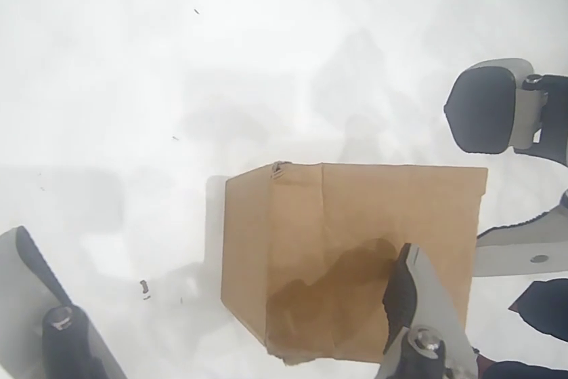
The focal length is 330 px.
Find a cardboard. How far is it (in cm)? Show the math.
Pixel: (313, 240)
Edges: (351, 359), (355, 165)
Size in pixels = sqrt((355 - 351)**2 + (359 - 165)**2) = 194 px
Physical size ~ 8.1 cm
Depth = focal length * physical size / size in pixels = 330 * 8.1 / 194 = 13.8 cm
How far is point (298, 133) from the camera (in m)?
0.218
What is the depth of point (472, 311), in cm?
28.3
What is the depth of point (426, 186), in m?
0.125
